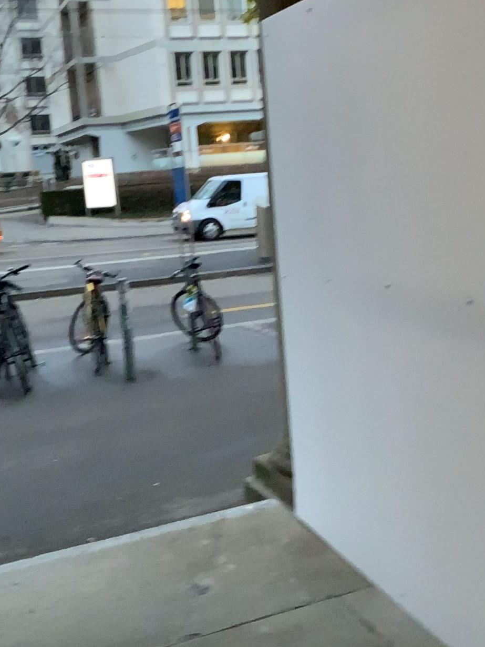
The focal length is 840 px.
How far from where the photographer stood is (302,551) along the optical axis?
3.33 m

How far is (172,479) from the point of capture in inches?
188

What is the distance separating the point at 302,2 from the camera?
10.2 ft

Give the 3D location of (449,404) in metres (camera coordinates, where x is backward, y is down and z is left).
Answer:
(-2.54, 0.24, -0.62)

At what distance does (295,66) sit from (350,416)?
1.36 m

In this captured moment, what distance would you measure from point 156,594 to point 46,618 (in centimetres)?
39

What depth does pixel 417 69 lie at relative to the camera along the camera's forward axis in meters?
2.44

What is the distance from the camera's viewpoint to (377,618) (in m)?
2.80

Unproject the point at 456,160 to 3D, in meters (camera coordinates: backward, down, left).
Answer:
(-2.33, -0.46, -0.60)

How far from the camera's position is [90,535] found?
168 inches

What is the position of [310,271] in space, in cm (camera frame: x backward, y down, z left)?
(-331, -21, -27)

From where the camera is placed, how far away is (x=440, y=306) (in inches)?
98.9

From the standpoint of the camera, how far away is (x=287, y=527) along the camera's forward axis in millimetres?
3559

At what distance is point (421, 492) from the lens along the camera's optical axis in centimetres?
275
